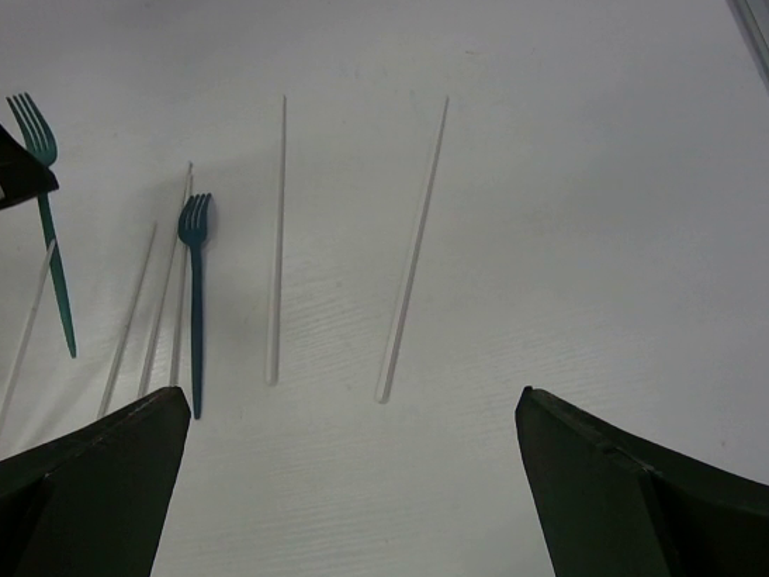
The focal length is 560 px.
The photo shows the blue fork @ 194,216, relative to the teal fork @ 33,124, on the right.
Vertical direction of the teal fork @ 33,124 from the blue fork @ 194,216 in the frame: up
